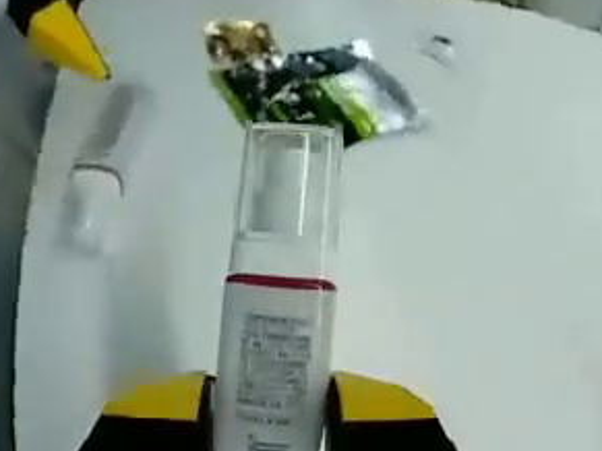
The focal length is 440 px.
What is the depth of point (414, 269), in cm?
24.6
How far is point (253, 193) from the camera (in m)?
0.111
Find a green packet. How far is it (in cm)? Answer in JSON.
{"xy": [334, 85], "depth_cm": 34.7}
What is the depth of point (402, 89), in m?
0.361
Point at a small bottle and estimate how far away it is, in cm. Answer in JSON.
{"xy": [274, 354], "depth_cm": 9.8}
